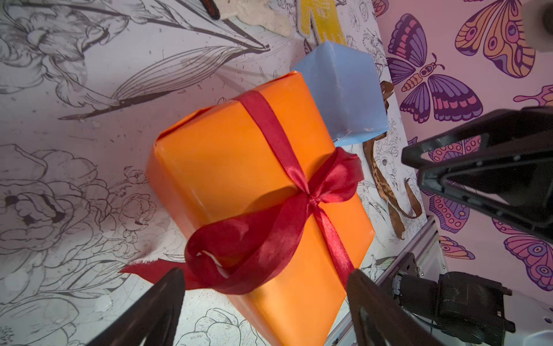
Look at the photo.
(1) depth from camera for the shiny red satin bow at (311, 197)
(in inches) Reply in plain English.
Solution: The range from the camera to the shiny red satin bow at (311, 197) is 5.8 inches.
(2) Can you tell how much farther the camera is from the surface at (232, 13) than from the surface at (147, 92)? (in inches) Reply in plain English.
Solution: Relative to the surface at (147, 92), the surface at (232, 13) is further back by 2.8 inches.
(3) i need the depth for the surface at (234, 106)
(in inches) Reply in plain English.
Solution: The distance between the lens and the surface at (234, 106) is 5.2 inches.
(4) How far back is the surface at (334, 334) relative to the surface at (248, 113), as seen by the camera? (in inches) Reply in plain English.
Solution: Along the optical axis, the surface at (334, 334) is offset behind the surface at (248, 113) by 6.2 inches.
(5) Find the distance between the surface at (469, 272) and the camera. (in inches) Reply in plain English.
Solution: The estimated depth of the surface at (469, 272) from the camera is 21.4 inches.
